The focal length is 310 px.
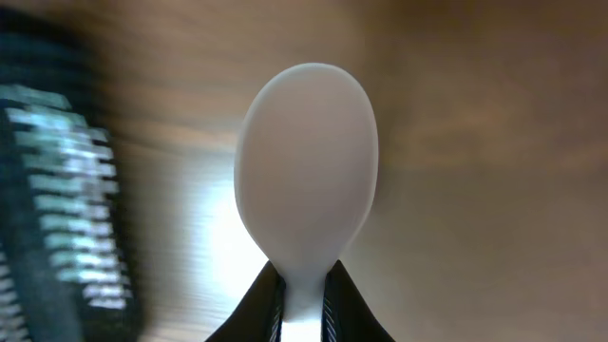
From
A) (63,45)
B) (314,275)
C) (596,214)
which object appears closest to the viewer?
(314,275)

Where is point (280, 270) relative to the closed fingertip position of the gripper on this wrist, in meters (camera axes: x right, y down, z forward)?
(-0.006, -0.006, -0.006)

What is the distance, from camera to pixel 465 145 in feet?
0.674

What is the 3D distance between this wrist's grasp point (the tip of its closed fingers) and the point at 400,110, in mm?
146

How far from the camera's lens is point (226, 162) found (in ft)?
0.735

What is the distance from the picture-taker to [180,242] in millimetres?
248

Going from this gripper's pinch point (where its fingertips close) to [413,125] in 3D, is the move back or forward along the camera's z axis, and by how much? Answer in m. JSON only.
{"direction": "forward", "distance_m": 0.110}

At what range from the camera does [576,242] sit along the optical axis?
0.218 meters

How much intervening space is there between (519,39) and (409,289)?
0.615 feet

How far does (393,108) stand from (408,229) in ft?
0.293

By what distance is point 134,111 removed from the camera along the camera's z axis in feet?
0.719

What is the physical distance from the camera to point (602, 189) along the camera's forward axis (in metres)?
0.206

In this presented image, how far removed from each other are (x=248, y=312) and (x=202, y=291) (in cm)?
21.8

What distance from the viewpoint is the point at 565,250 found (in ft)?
0.723

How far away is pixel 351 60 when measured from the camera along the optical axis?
7.72 inches

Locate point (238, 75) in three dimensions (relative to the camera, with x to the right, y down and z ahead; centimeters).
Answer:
(-4.1, -6.3, 20.5)

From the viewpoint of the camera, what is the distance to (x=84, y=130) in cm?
21.6

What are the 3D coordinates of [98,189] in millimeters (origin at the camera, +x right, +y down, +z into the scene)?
(-154, 15, 232)

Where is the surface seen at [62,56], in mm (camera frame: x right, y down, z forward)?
(-143, -68, 183)

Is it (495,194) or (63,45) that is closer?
(63,45)

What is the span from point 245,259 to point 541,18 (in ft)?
0.838

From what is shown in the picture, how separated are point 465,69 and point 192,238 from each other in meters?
0.229

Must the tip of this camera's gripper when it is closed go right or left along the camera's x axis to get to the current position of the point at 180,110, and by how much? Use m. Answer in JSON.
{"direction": "left", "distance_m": 0.084}

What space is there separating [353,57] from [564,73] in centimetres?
12.9

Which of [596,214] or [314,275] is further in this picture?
[596,214]

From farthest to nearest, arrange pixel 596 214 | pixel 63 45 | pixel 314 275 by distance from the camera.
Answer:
pixel 596 214, pixel 63 45, pixel 314 275

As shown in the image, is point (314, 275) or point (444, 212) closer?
point (314, 275)
